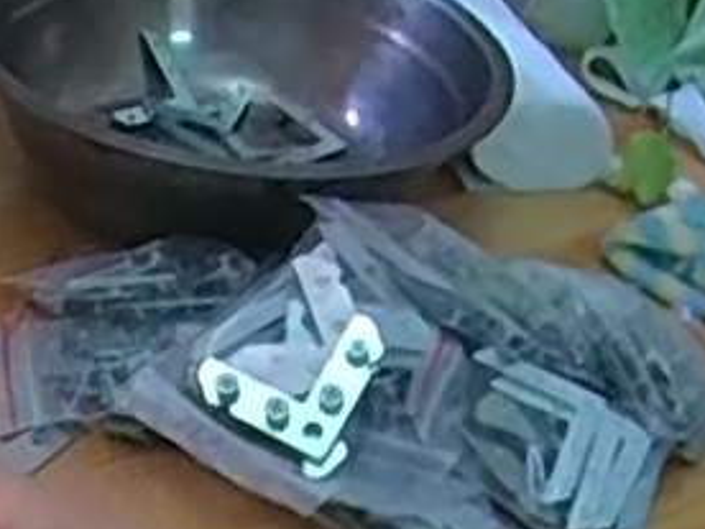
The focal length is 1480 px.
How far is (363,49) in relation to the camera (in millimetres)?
655

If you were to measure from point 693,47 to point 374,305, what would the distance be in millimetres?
318

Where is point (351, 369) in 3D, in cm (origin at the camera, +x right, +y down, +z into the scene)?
(-0.1, 3.2, 45.0)

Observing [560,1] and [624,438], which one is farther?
[560,1]

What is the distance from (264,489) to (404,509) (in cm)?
4.1

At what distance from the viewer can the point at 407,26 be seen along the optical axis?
64.7 cm

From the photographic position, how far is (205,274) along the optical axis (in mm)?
512

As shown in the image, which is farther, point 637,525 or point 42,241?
point 42,241

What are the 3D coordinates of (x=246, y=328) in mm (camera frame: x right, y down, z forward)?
(-33, 20, 461)

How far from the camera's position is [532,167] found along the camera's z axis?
663 millimetres

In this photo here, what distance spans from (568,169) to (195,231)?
0.20 m

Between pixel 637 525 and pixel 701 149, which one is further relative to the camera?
pixel 701 149

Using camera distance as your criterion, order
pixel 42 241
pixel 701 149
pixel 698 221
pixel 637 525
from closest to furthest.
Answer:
1. pixel 637 525
2. pixel 42 241
3. pixel 698 221
4. pixel 701 149

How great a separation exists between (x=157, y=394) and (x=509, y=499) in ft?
0.36

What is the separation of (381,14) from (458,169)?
7.9cm

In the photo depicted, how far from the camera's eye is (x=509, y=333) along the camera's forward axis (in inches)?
19.04

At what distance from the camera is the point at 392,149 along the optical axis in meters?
0.62

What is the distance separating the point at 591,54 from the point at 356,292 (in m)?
0.32

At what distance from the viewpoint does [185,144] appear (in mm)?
635

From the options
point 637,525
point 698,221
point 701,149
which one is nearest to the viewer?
point 637,525

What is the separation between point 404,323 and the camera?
468mm

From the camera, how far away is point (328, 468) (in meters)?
0.44

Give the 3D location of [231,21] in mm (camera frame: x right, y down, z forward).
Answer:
(-56, -112, 680)
